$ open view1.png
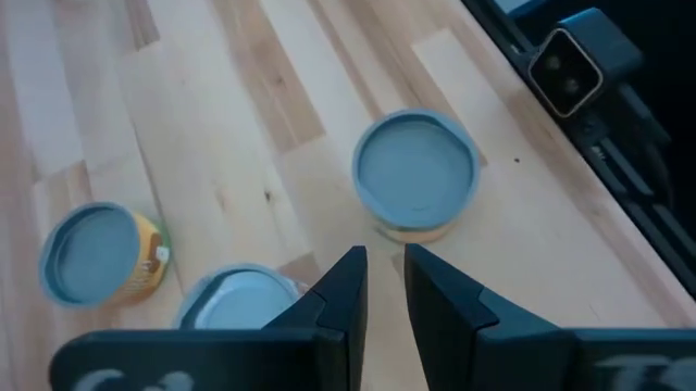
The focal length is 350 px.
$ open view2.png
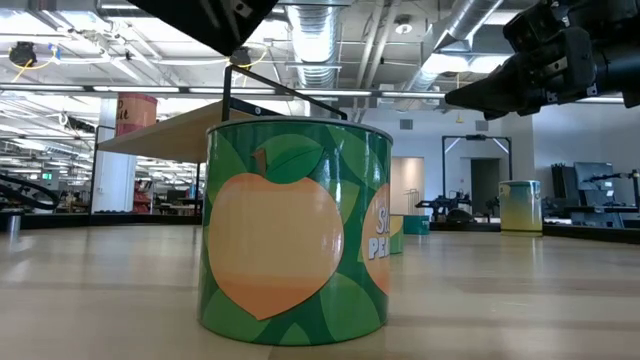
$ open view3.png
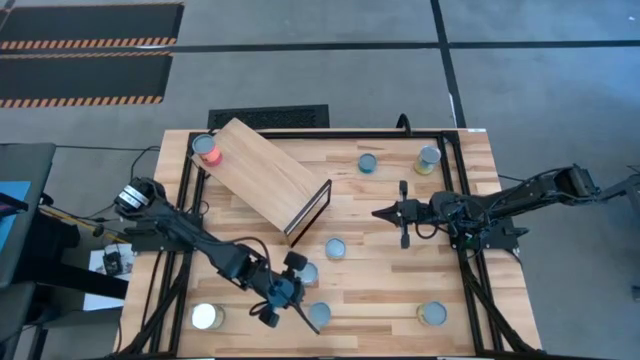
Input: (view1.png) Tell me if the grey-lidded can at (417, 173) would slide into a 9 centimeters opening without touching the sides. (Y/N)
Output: Y
